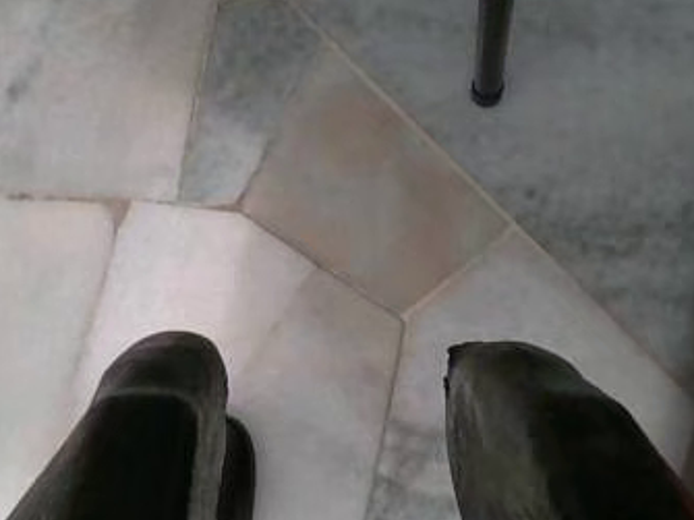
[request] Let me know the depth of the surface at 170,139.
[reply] 25.4 inches
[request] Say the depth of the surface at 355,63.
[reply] 26.1 inches
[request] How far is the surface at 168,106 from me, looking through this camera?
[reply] 25.5 inches
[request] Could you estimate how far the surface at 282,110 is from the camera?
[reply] 25.8 inches
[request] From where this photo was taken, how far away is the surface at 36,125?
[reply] 25.0 inches
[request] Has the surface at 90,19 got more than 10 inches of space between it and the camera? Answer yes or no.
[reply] Yes
